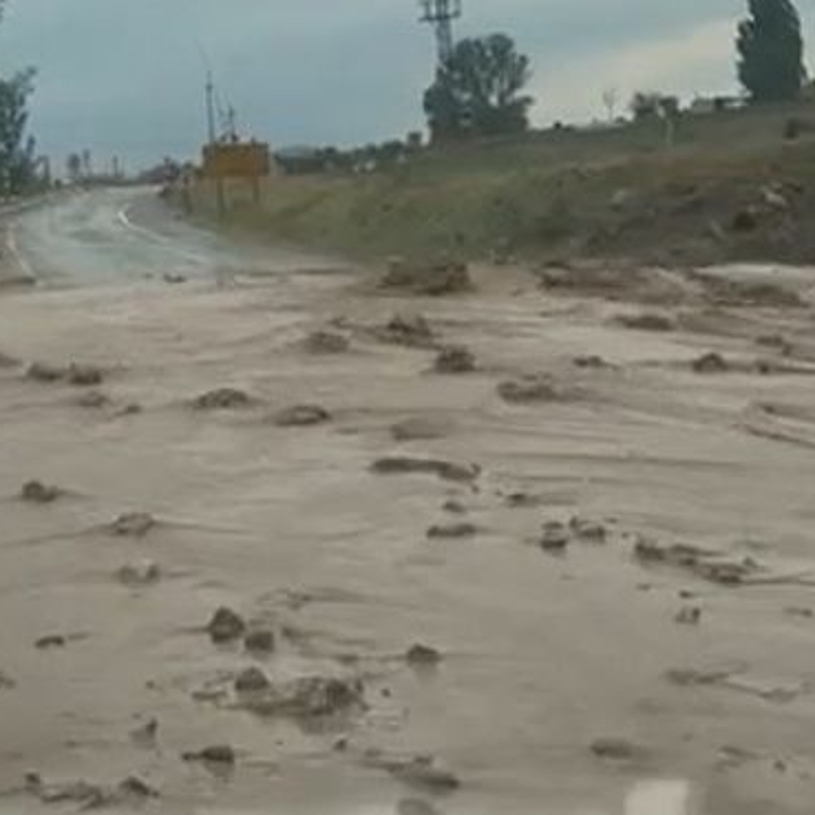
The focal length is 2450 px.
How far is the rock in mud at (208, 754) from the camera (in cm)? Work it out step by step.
Edges: (181, 755), (236, 755)
Real span ~ 17.0 cm
Apparent span = 236 - 181 = 55 px
Distance = focal length * real span / apparent span = 2450 * 17.0 / 55 = 757.3 cm
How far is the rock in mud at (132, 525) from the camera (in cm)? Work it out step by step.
Edges: (107, 525), (157, 525)
Real span ~ 23.8 cm
Apparent span = 157 - 107 = 50 px
Distance = focal length * real span / apparent span = 2450 * 23.8 / 50 = 1166.2 cm
